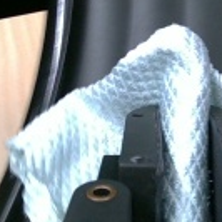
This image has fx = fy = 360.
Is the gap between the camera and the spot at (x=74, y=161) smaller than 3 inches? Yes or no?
no
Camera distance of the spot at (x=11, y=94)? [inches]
approx. 13.8 inches
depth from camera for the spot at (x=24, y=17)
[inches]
approx. 16.6 inches
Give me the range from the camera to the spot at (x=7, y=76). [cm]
approx. 36.5 centimetres
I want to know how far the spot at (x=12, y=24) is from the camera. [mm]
approx. 416 millimetres
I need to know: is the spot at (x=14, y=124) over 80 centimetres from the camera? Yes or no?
no
